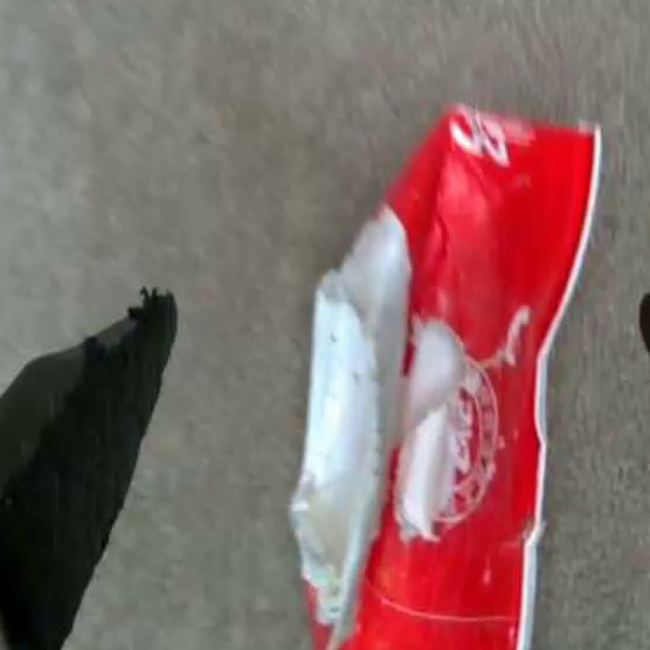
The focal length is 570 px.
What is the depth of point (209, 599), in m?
0.216
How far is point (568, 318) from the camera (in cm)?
20.3
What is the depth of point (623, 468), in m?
0.202
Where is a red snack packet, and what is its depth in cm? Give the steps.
Location: (417, 503)
Edge pixels: (311, 382), (544, 416)
Size in the image = √((544 − 311)² + (416 − 382)²) = 235 px
Actual size ≈ 7.7 cm
Depth = focal length × actual size ÷ size in the image = 570 × 7.7 ÷ 235 = 18.7 cm
